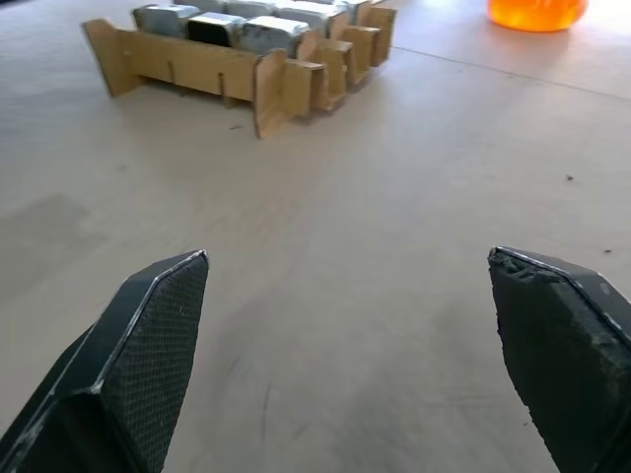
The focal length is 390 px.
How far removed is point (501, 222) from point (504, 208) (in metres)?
0.011

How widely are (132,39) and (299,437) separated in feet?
0.918

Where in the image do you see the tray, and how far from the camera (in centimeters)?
[212, 66], 25.8 centimeters

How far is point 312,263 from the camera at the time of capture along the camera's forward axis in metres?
0.157

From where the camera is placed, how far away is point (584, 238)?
6.47 inches

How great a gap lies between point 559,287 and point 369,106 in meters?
0.221

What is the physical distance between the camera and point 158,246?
16.6cm

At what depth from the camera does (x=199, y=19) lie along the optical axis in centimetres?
26.1

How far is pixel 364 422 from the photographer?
0.360 ft

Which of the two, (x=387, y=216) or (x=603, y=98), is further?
(x=603, y=98)

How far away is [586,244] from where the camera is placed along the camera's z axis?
0.162 m

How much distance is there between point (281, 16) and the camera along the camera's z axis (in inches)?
11.21

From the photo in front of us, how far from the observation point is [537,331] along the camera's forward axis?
75 mm

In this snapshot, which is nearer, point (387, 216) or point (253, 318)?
point (253, 318)

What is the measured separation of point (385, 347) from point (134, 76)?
0.273 metres

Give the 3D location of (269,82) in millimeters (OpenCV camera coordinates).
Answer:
(-24, -88, 225)

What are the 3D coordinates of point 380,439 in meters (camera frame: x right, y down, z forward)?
(0.019, 0.057, 0.106)

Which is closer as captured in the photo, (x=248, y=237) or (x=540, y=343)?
(x=540, y=343)
